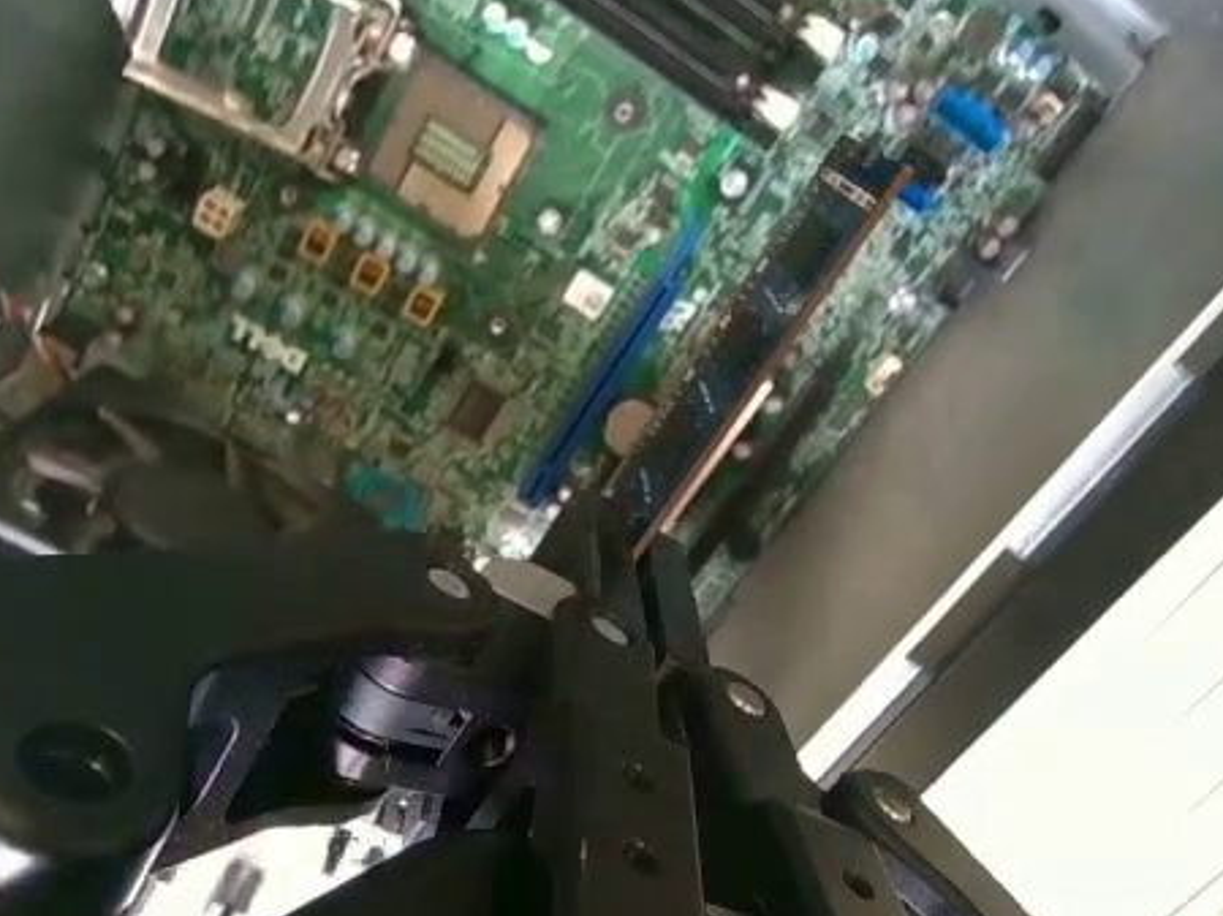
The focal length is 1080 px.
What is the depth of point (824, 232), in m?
0.140
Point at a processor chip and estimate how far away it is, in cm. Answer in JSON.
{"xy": [455, 148], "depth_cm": 32.5}
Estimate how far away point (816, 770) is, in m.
0.245
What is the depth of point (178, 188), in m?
0.332
